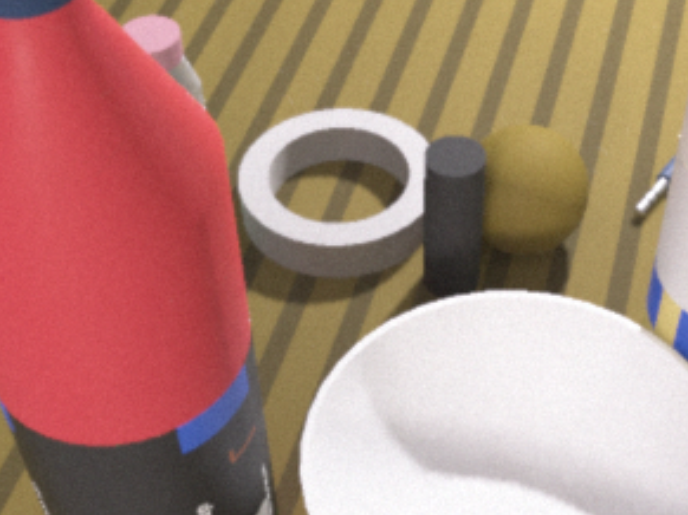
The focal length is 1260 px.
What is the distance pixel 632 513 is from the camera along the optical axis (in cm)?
53.9

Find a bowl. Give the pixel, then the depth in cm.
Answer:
[521, 476], 56.3 cm

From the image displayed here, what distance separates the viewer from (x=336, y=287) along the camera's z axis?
0.65 m

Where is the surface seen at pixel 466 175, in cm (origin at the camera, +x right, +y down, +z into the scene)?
(5.7, -3.7, 58.4)

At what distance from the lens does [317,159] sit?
2.357 feet

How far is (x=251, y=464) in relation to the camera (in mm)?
453

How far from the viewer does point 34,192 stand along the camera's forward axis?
1.106 ft

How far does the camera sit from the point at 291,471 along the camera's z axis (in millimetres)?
575

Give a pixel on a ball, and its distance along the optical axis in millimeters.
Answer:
[530,190], 617 millimeters

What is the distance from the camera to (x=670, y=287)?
0.53 metres

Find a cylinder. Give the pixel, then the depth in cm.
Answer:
(452, 216), 60.1 cm

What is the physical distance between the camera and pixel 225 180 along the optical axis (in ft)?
1.23

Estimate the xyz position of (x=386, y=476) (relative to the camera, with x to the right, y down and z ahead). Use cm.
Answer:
(1.9, 9.7, 55.3)
